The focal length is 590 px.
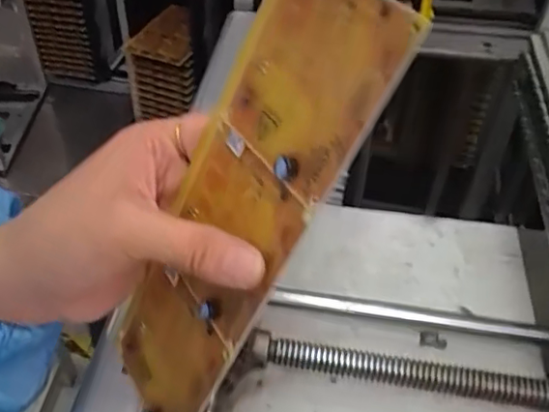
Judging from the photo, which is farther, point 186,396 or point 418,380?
point 418,380

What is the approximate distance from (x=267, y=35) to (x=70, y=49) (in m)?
1.182

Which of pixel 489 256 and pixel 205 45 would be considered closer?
pixel 489 256

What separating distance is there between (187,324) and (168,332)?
0.058ft

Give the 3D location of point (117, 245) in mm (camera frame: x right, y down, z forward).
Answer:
(-60, 15, 220)

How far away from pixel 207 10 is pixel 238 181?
38.71 inches

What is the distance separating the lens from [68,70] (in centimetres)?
132.4

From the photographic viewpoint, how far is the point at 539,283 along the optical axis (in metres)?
0.499

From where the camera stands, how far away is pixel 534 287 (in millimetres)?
505

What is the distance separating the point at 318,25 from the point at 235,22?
1.266ft

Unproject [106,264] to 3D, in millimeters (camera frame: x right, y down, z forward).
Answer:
(-65, 22, 223)

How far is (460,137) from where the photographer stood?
45.73 inches

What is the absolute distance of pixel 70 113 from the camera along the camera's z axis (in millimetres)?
1359

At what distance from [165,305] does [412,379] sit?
21.0cm

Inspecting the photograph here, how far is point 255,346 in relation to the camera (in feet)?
1.352

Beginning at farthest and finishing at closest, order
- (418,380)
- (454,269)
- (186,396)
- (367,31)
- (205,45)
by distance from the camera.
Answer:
1. (205,45)
2. (454,269)
3. (418,380)
4. (186,396)
5. (367,31)

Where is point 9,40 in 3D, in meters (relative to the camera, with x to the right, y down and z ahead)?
(-0.757, -0.473, 1.622)

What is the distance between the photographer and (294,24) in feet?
0.715

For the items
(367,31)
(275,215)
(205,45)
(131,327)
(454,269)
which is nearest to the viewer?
(367,31)

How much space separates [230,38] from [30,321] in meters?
0.412

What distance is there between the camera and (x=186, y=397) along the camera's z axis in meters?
0.262

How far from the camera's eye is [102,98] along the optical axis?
1350mm

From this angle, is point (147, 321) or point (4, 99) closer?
point (147, 321)
